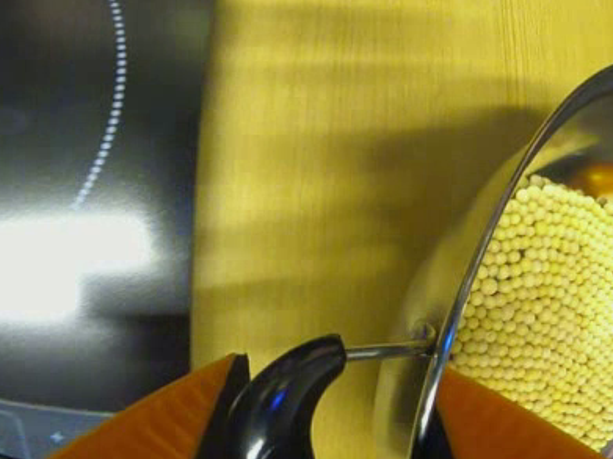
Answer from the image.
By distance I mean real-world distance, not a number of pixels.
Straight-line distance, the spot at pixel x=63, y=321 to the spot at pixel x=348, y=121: 0.184 m.
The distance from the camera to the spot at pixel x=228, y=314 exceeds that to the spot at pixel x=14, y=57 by 0.069 m.
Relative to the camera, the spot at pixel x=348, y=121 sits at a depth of 0.267 m.
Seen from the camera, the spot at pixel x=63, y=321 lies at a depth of 0.187 m.
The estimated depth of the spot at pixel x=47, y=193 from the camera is 0.184 m.
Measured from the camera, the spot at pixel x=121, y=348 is 0.195 m away.
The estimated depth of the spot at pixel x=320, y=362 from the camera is 0.126 m.
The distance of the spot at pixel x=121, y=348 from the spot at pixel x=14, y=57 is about 0.147 m.
